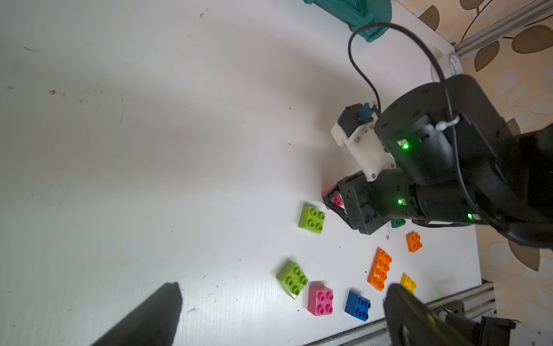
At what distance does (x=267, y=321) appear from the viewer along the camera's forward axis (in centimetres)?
28.1

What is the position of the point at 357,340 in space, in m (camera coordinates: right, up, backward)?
(0.136, -0.265, -0.346)

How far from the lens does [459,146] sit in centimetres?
16.4

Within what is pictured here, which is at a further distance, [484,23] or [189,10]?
[484,23]

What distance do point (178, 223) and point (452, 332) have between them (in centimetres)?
25.0

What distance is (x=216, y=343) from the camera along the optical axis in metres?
0.249

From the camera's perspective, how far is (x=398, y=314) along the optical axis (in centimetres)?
8.2

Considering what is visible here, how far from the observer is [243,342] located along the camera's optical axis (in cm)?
26.3

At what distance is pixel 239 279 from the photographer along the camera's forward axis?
27.1 centimetres

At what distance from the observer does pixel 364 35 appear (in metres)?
0.446

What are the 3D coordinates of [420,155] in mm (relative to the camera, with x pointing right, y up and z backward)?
(126, 15, -180)

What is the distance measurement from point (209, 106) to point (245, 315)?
0.851 feet

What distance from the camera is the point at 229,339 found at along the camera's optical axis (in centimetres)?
25.6

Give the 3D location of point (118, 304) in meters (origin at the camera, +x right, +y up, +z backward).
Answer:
(-0.159, -0.125, -0.214)

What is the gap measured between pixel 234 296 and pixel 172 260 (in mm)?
88

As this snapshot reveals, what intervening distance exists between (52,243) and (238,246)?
178 millimetres

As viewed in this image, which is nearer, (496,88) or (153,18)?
(153,18)

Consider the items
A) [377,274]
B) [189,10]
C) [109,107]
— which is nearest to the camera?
[109,107]

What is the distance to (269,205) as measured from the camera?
303 millimetres

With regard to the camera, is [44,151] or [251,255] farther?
[251,255]

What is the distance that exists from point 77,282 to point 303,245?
0.261 meters

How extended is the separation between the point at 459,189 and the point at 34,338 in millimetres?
397

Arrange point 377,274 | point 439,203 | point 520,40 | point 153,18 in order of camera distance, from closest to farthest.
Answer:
point 439,203 < point 153,18 < point 377,274 < point 520,40
